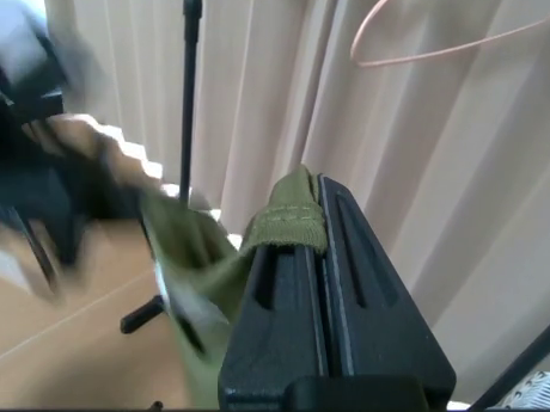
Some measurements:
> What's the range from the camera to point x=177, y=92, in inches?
Around 44.8in
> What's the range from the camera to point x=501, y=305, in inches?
Around 32.4in
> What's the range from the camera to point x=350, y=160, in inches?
Around 35.2in
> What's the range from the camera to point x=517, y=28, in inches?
Around 23.6in
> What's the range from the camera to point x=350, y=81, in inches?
Around 30.8in
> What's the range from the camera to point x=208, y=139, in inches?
Around 45.1in
